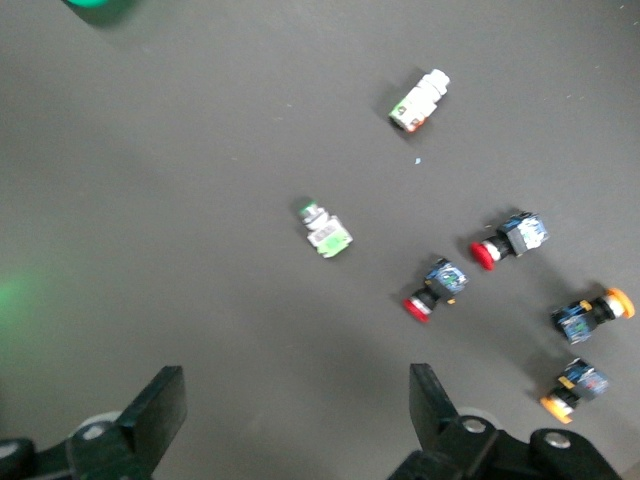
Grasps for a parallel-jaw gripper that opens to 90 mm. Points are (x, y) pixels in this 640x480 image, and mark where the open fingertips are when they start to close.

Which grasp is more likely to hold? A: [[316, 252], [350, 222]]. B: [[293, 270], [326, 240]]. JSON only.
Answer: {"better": "A", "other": "finger_hits_object"}

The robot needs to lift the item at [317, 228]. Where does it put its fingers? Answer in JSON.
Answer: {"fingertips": [[304, 242], [343, 211]]}

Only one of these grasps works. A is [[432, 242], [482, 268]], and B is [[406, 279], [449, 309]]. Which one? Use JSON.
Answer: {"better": "B", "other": "slips"}

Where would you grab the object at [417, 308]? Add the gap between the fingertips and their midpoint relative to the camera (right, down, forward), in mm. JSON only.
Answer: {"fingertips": [[396, 296], [467, 272]], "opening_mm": 90, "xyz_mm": [132, 49, 470]}

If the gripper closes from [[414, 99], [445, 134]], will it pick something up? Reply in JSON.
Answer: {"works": false, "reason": "finger_hits_object"}

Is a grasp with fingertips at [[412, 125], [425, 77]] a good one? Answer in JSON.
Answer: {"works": false, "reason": "too_narrow"}

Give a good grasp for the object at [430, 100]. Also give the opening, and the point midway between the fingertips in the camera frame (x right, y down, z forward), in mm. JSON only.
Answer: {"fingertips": [[402, 84], [434, 118]], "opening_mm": 50, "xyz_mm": [103, -154, 418]}

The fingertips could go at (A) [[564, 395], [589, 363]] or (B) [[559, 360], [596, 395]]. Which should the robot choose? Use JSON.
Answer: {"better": "B", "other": "finger_hits_object"}

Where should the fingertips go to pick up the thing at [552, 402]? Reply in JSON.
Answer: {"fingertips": [[556, 370], [584, 402]]}

